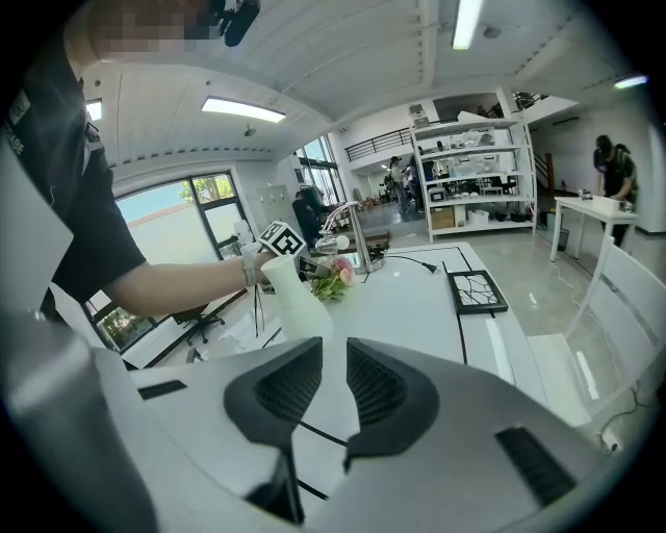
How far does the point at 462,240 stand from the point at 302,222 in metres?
3.488

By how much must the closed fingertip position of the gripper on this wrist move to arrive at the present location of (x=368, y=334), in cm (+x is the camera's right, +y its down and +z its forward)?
(8.1, 10.4, 21.5)

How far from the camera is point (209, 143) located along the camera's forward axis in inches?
77.26

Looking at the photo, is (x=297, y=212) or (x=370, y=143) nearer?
(x=297, y=212)

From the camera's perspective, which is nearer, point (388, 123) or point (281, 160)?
point (281, 160)

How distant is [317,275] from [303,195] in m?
4.216

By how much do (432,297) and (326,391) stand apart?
320 millimetres

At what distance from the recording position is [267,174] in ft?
11.513

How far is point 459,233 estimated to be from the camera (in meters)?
2.447

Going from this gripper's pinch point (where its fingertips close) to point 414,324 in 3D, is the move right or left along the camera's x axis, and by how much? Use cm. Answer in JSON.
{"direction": "right", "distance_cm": 17.9}

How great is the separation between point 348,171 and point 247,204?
471.9 cm

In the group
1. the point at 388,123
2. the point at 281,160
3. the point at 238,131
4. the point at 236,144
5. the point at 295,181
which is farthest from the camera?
the point at 388,123

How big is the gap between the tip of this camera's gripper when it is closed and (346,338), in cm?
25.2

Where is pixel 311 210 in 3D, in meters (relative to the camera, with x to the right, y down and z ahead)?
(-0.615, -1.380, 4.021)

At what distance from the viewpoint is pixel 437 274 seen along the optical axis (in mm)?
426

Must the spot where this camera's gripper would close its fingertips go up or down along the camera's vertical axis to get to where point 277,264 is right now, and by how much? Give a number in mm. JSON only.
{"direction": "up", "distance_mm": 50}

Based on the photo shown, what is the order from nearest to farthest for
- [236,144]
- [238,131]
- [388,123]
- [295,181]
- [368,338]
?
1. [368,338]
2. [238,131]
3. [236,144]
4. [295,181]
5. [388,123]

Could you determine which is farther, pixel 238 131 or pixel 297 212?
pixel 297 212

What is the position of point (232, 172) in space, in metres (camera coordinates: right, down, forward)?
(-2.254, -1.998, 2.825)

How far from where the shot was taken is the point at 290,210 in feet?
11.637

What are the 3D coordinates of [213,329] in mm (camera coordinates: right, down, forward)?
(-1807, 995, 1905)

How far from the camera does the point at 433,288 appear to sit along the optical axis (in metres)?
0.379

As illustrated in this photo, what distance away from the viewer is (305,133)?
2.898 meters

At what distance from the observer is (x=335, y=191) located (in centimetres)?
587.6

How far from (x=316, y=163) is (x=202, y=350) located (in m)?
6.141

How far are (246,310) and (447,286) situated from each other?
8.447 ft

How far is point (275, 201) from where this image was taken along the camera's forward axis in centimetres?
315.5
